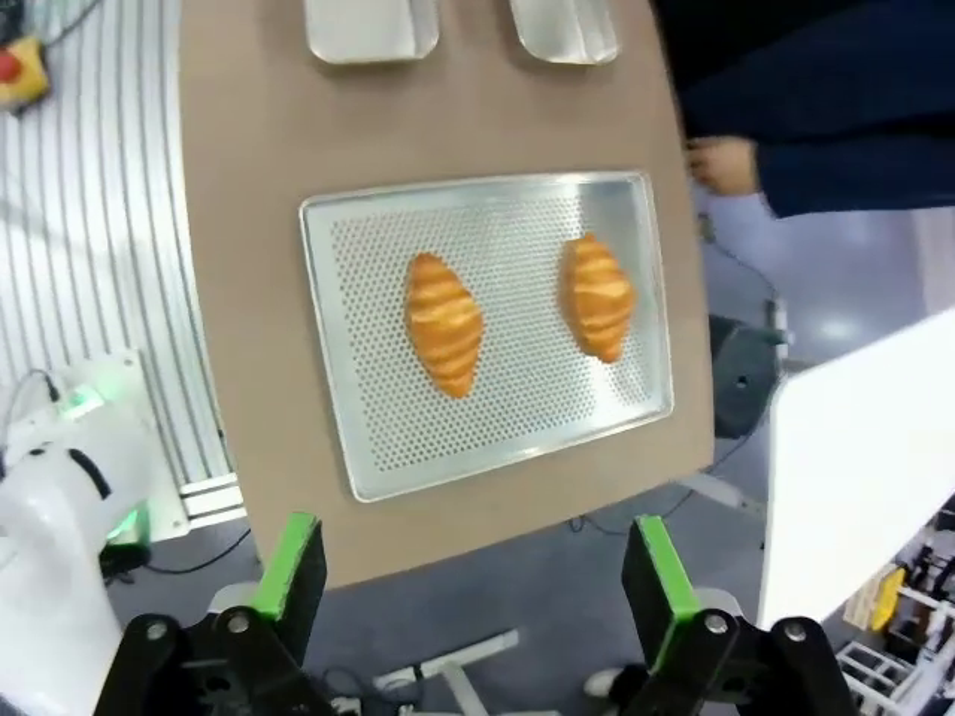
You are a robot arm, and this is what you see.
the bread at 442,313 width, estimated (centimetres) = 7.2
the bread at 442,313 camera depth (centimetres) = 50.6
the bread at 442,313 length (centimetres) = 12.7
Euclidean the perforated tray at 542,399–the bread at 442,313 (centimetres) = 16.8
